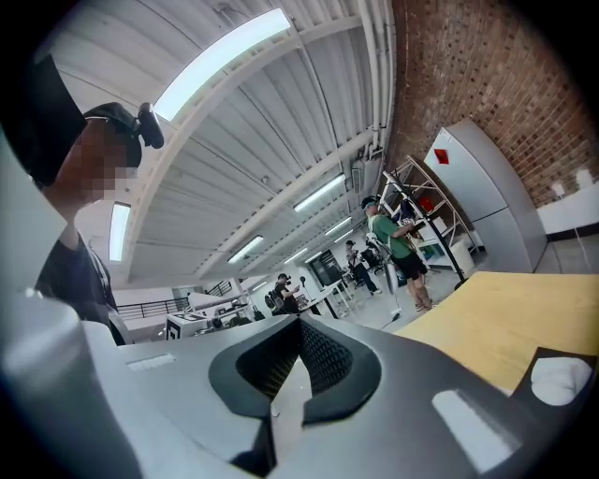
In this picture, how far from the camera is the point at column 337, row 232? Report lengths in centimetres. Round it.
532 cm.
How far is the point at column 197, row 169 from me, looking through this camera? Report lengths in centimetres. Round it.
146 cm.
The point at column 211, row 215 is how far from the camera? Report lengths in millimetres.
2287 mm.
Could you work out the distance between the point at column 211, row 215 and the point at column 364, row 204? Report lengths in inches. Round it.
99 in.
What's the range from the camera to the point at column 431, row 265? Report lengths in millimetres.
2264 mm.
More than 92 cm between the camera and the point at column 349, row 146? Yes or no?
Yes.
